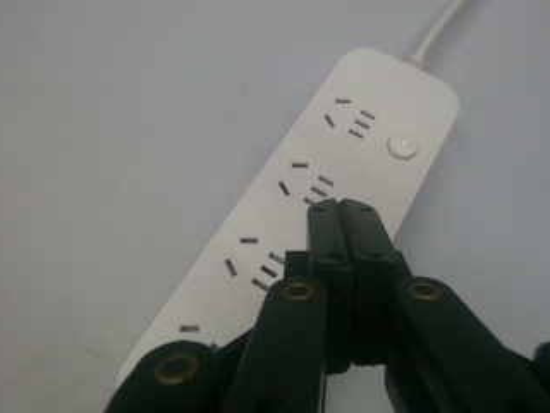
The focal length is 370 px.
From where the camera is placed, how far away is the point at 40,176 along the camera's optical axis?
0.679 ft

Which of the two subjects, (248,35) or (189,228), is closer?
(189,228)

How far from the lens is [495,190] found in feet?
0.661

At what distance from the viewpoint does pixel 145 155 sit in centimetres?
21.1

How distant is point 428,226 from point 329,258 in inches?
5.35

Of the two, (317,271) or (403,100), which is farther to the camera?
(403,100)

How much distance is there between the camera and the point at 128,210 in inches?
7.86

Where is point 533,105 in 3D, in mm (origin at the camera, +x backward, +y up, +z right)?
(-220, 62, 161)

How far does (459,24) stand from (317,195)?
17.5cm

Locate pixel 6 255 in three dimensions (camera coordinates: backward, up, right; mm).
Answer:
(-192, -24, -132)

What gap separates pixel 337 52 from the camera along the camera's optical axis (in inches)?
9.24

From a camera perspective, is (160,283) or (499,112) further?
(499,112)

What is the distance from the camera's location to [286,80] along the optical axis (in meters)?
0.228

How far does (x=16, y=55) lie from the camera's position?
0.773ft

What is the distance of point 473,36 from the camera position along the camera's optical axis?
239 millimetres
